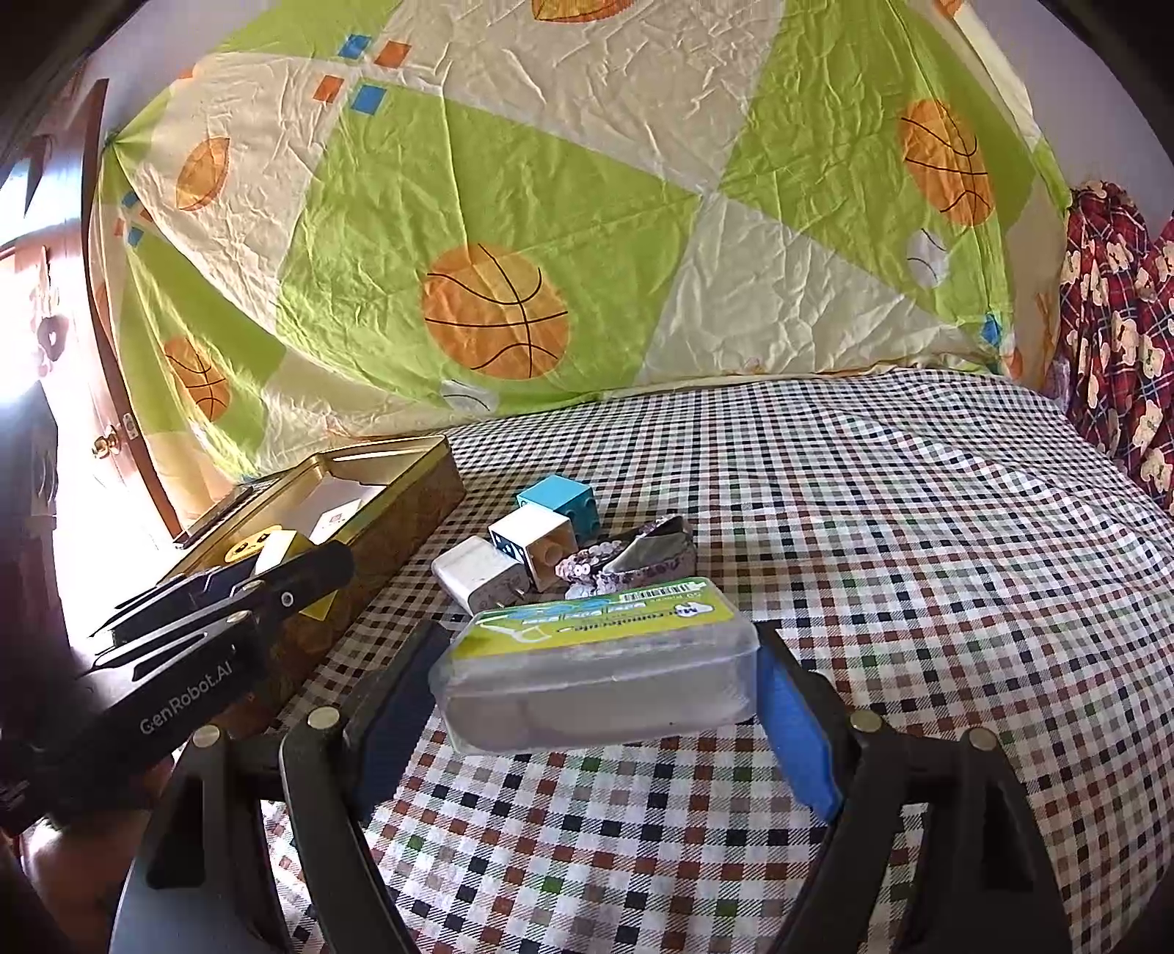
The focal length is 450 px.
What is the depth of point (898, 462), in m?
0.27
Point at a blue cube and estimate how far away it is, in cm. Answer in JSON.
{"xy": [560, 494], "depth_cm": 26.8}
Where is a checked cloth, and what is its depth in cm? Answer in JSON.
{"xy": [931, 538], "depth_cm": 20.0}
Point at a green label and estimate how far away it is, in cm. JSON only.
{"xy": [682, 604], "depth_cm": 11.2}
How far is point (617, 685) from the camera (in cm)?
9.3
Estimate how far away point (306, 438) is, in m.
0.55
